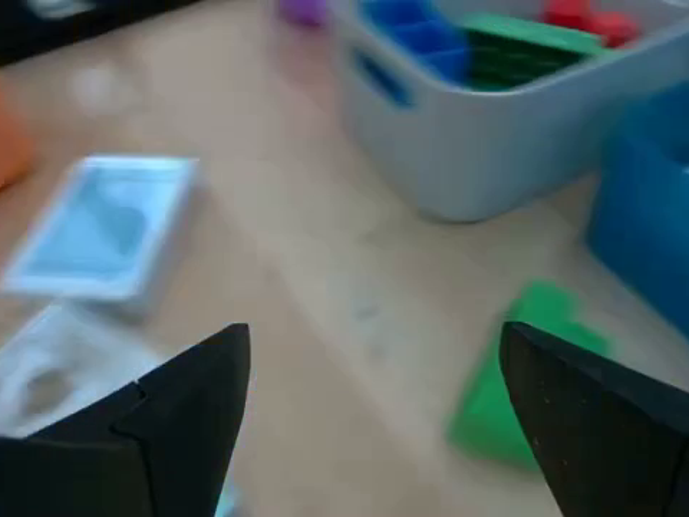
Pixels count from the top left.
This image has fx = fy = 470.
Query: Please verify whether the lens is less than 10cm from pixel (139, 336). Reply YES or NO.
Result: NO
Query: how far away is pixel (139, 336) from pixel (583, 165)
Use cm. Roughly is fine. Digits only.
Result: 23
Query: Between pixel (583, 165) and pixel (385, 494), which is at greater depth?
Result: pixel (583, 165)
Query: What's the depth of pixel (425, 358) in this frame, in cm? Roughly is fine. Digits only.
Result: 20
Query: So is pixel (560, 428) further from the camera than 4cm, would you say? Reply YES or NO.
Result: YES
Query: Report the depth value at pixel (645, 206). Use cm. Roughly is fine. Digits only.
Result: 19
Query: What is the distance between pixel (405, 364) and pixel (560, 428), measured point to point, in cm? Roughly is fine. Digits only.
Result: 11
